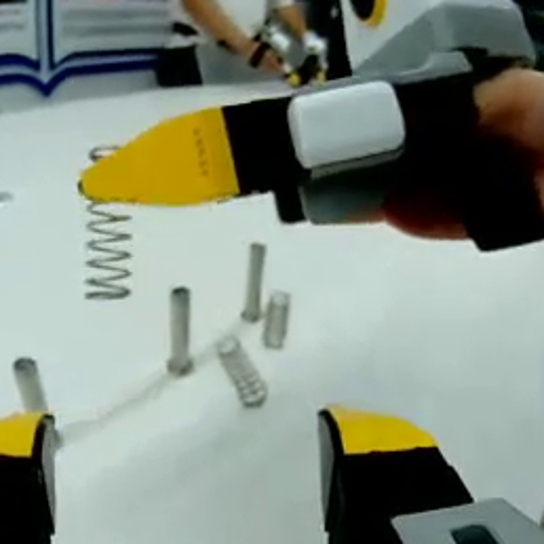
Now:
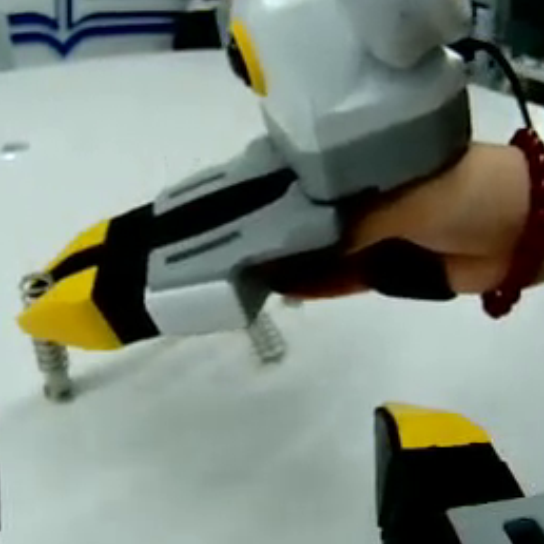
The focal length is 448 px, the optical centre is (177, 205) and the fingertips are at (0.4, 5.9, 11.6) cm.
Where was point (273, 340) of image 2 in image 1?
[254, 385]
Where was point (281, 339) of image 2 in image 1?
[262, 383]
